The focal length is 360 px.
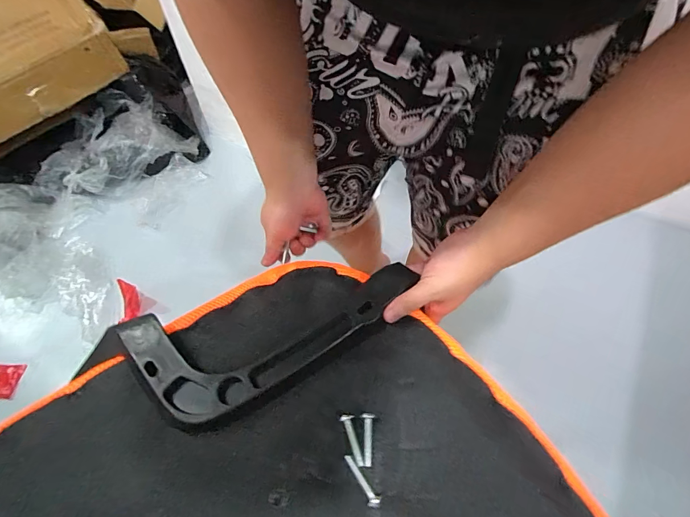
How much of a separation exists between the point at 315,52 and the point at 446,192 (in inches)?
8.01

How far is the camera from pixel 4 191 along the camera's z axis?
973 millimetres

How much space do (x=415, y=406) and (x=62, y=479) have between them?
0.931ft

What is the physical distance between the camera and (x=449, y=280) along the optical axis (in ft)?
1.064

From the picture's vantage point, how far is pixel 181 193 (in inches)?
43.70

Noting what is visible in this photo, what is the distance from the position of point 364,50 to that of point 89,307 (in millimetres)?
894

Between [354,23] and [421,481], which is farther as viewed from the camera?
[354,23]

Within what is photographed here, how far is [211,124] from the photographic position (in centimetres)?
119.8

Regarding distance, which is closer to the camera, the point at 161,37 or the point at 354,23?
the point at 354,23

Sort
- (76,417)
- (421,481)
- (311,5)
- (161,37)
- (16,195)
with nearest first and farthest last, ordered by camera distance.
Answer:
1. (421,481)
2. (76,417)
3. (311,5)
4. (16,195)
5. (161,37)

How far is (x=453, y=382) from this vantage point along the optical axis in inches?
12.27

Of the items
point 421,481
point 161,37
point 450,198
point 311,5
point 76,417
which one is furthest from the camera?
point 161,37

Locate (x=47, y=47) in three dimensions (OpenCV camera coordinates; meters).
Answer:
(-0.873, -0.619, 1.068)

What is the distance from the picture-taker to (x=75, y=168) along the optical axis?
1.074 metres

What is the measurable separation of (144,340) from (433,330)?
10.22 inches

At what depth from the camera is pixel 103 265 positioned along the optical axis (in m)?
0.971

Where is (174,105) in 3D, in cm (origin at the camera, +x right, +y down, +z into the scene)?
(-57.5, -51.8, 122.8)

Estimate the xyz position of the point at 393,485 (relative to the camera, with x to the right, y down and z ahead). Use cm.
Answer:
(3.7, 17.1, 27.4)

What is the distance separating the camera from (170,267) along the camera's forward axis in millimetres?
1047

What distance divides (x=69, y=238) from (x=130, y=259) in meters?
0.190

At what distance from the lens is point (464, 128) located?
36.5 cm

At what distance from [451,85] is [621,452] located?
2.687ft

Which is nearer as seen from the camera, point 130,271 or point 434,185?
point 434,185
